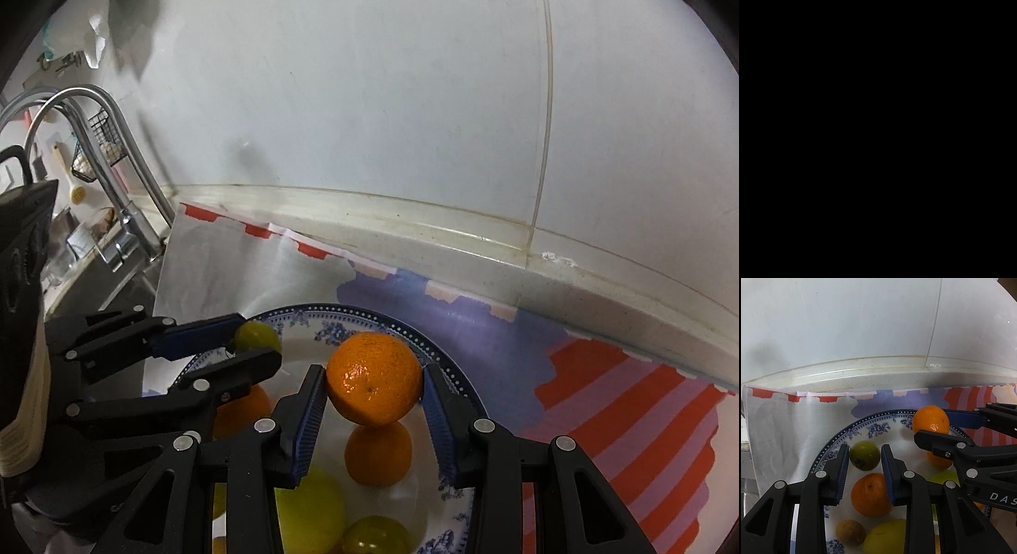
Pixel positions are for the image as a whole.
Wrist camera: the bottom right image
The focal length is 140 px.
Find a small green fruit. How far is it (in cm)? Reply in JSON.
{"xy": [865, 455], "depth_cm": 10.8}
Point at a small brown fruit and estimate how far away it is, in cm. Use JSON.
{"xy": [851, 532], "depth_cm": 8.4}
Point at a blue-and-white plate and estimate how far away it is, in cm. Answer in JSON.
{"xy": [867, 421], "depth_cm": 17.2}
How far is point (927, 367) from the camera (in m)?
0.198
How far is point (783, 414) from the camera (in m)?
0.135
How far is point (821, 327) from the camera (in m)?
0.136
